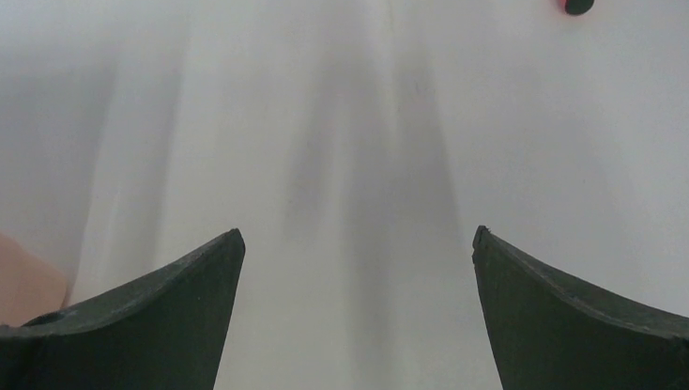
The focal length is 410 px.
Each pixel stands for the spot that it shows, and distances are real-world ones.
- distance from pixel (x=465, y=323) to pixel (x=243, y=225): 13.7 cm
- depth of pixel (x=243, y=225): 24.5 cm
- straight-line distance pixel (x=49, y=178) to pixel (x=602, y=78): 37.6 cm
